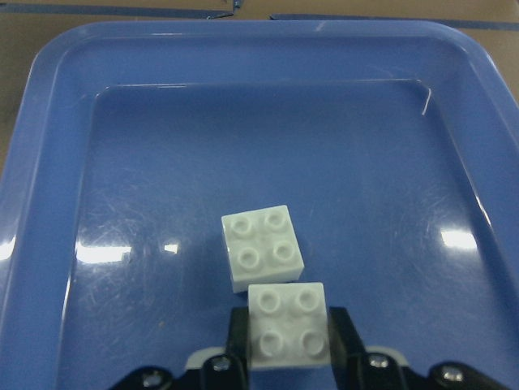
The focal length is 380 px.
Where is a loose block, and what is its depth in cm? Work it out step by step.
Location: (262, 246)
Edges: (228, 254), (297, 240)
Span in pixels = sqrt((297 - 228)^2 + (254 - 240)^2) = 70 px
Real span ≈ 3.2 cm
Depth = focal length * real span / span in pixels = 380 * 3.2 / 70 = 17.4 cm
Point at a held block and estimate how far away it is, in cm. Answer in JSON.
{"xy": [288, 324], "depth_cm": 15.2}
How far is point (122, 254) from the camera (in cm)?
18.6
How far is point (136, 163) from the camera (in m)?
0.213
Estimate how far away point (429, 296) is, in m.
0.186
